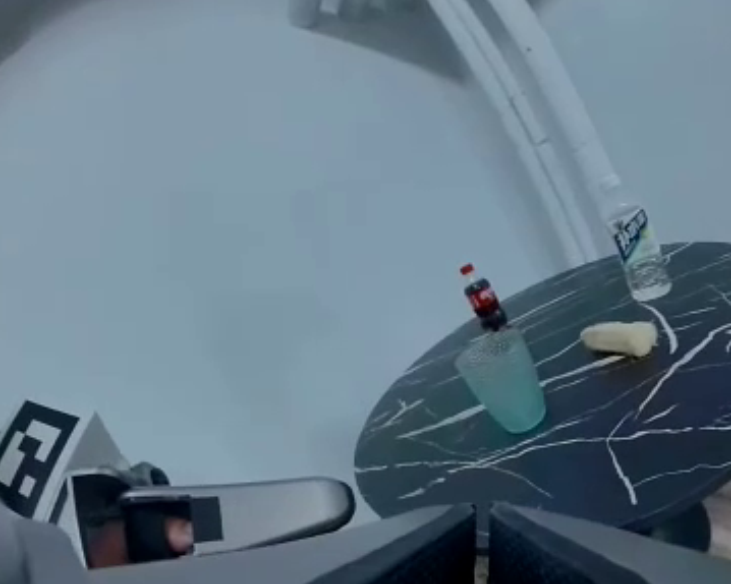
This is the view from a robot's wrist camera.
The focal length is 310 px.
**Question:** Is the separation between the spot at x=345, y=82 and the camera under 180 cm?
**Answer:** yes

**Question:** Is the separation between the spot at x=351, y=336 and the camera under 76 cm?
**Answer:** no

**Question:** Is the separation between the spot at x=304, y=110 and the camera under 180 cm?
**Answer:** yes

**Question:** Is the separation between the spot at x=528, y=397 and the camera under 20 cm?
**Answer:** no

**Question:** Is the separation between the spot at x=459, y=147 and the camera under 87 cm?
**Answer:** no

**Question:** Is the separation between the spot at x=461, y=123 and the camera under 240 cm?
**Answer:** yes

